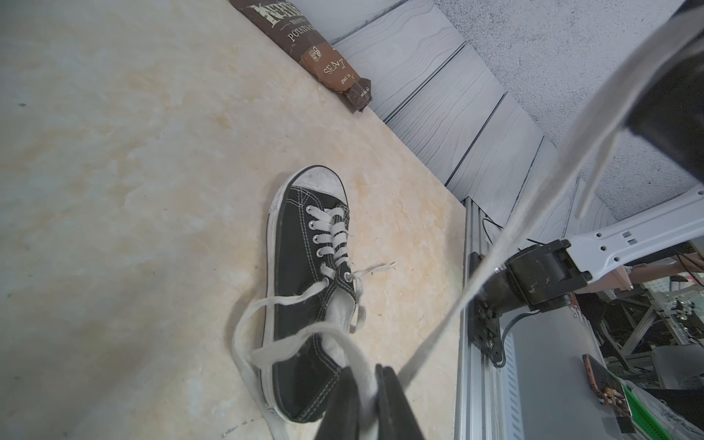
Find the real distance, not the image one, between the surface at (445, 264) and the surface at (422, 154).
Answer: 323 mm.
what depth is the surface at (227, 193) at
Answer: 254 mm.
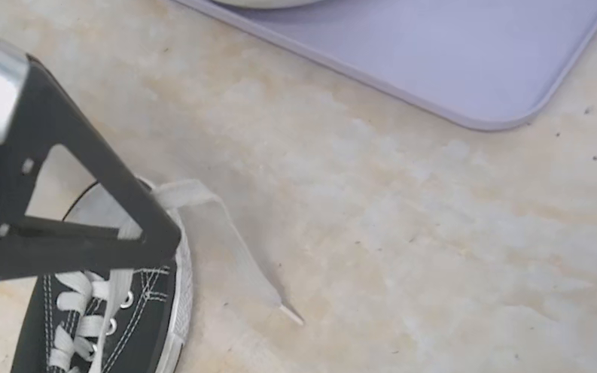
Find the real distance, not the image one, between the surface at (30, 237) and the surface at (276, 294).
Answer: 161 mm.
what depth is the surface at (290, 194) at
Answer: 322 mm.
